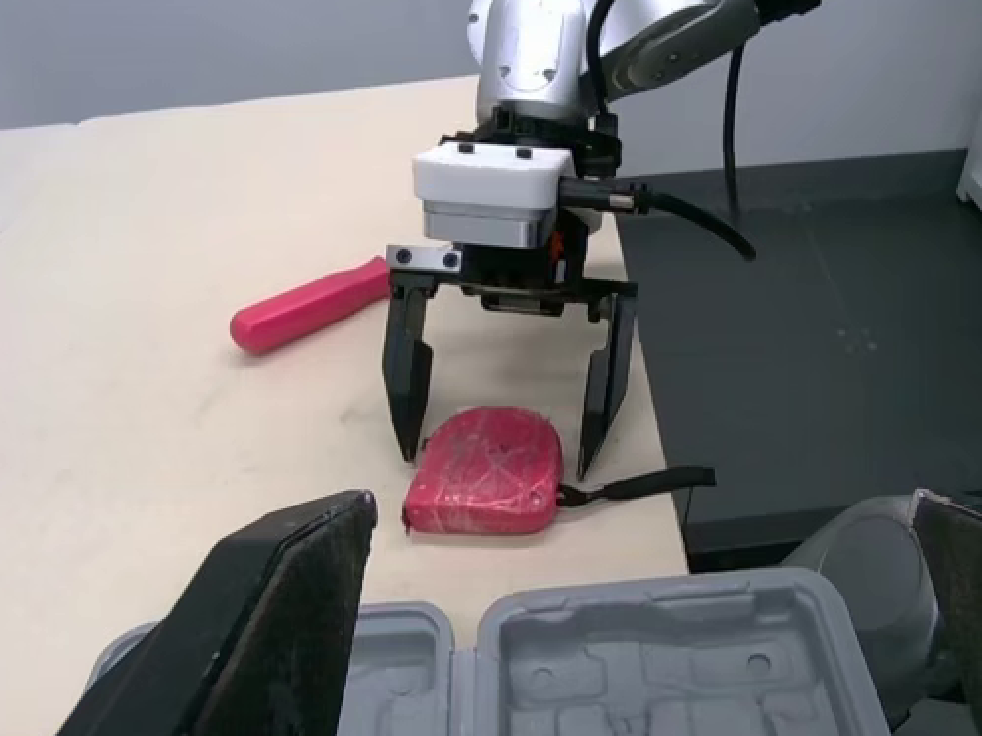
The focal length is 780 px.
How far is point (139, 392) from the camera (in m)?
0.375
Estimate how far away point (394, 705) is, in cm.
24.5
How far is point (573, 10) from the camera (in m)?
0.300
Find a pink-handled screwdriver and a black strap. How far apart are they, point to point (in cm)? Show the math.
Pink-handled screwdriver: pixel (295, 313), depth: about 38.8 cm
Black strap: pixel (676, 477), depth: about 31.1 cm
Difference across the image: about 19.6 cm
Depth difference = 38.8 - 31.1 = 7.7 cm
Total distance = sqrt(difference across the image^2 + depth difference^2) = sqrt(19.6^2 + 7.7^2) = 21.1 cm
